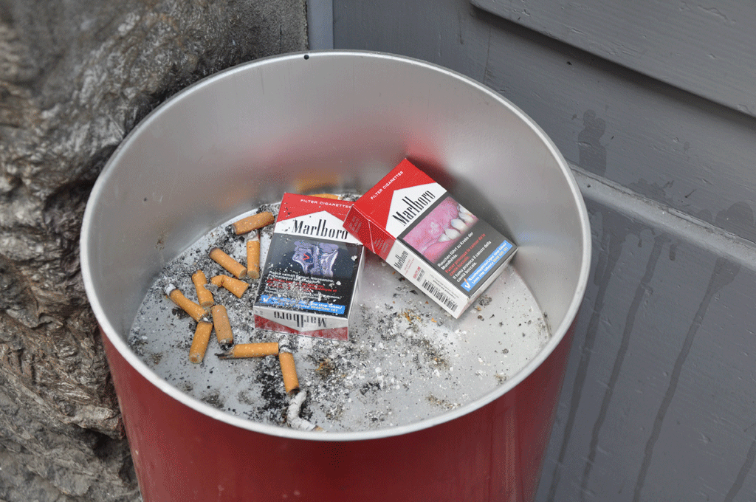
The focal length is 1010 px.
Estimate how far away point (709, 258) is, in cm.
65.9
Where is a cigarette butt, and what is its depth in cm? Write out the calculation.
Pixel: (250, 351)
Endpoints: (218, 354), (277, 347)
Apparent span = sqrt((277 - 218)^2 + (354 - 347)^2) = 59 px
True span ≈ 3.5 cm
Distance = focal length * true span / apparent span = 1010 * 3.5 / 59 = 59.9 cm
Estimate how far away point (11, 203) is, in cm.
55.5
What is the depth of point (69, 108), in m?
0.532
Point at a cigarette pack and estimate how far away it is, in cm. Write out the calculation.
Pixel: (429, 238)
Endpoints: (367, 192), (492, 281)
Apparent span = sqrt((492 - 367)^2 + (281 - 192)^2) = 153 px
True span ≈ 9.3 cm
Distance = focal length * true span / apparent span = 1010 * 9.3 / 153 = 61.4 cm
